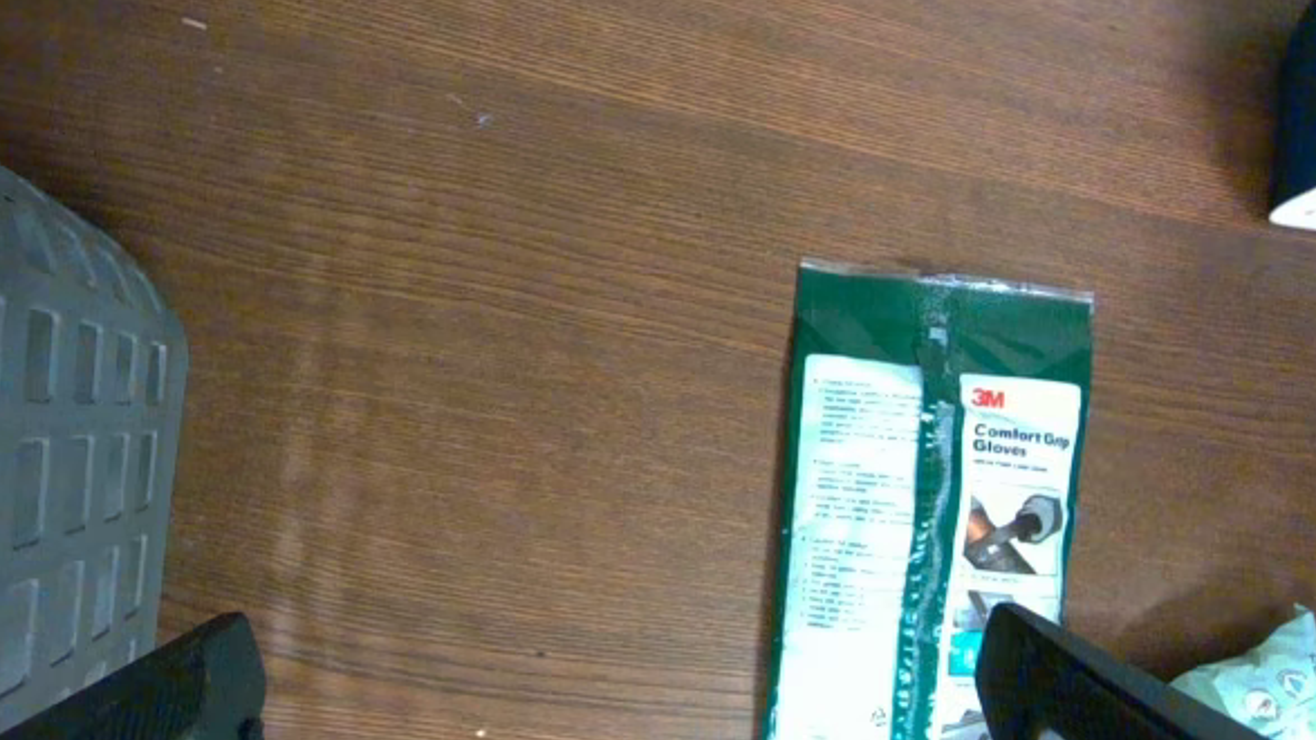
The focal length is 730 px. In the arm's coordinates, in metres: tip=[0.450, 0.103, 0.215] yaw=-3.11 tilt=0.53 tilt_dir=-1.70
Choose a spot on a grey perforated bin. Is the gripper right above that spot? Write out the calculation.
Grey perforated bin: at (19, 433)
Going straight down, the gripper lands at: (574, 504)
Offset right in the image ≈ -0.150 m
Offset up in the image ≈ 0.028 m
Image right, in the arm's axes = (cos(yaw), sin(yaw)) = (cos(-3.11), sin(-3.11)) = (-1.000, -0.032)
Image up, in the arm's axes = (-sin(yaw), cos(yaw)) = (0.032, -1.000)
Move = offset right × image right + offset up × image up = -0.150 × (-1.000, -0.032) + 0.028 × (0.032, -1.000) = (0.151, -0.023) m
Target = tip + move = (0.450, 0.103) + (0.151, -0.023) = (0.601, 0.080) m
Length of the move = √(0.151² + (-0.023)²) = 0.153 m
Lined up (within 0.02 m)? 0.153 ≥ 0.02, so no
